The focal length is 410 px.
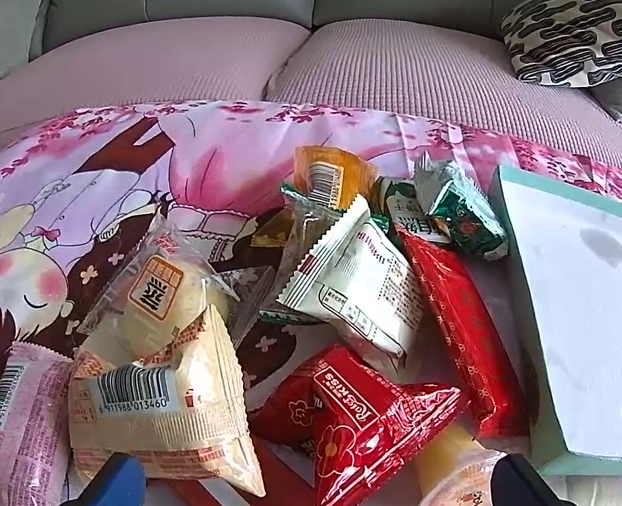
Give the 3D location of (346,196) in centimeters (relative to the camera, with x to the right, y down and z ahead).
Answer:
(2.1, -3.4, 24.4)

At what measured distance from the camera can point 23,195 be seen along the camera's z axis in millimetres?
302

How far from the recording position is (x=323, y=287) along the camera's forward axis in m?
0.170

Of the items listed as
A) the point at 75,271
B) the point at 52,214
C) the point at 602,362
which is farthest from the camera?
the point at 52,214

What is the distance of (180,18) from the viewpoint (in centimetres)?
86.1

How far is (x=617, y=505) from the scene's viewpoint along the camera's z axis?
0.138 m

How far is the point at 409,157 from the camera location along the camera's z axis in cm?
34.9

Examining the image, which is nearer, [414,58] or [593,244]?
[593,244]

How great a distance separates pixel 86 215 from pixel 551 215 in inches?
14.46

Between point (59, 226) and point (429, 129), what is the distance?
1.157 ft

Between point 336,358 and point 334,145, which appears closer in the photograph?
point 336,358

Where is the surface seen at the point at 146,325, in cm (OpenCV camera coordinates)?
(-7.8, 3.2, 17.9)

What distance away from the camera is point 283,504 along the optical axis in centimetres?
13.2

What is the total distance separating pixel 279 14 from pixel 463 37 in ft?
1.408

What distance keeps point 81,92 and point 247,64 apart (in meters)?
0.259

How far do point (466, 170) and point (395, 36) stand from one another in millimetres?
482

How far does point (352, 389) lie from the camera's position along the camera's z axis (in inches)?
5.64

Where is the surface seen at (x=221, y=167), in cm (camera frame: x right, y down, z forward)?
(-7.2, -7.1, 32.3)

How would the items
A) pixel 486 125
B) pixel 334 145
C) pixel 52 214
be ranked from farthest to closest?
pixel 486 125, pixel 334 145, pixel 52 214

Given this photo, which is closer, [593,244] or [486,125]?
[593,244]

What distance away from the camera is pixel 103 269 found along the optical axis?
246 mm

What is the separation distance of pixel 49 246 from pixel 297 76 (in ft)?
1.329

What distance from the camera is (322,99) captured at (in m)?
0.485
